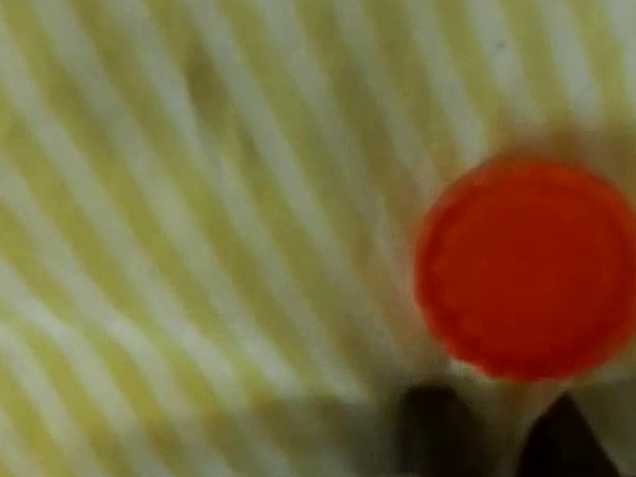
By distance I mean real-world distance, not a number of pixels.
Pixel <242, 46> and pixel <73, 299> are 4 cm apart.
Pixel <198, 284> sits 14 cm from the camera.
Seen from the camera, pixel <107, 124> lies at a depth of 13 cm.
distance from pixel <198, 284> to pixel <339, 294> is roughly 2 cm
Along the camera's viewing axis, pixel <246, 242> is 14 cm out.
